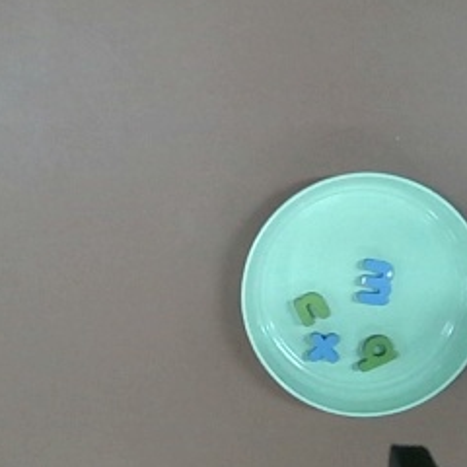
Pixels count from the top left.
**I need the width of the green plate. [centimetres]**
20.1 centimeters

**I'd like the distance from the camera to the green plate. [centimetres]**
62.0 centimeters

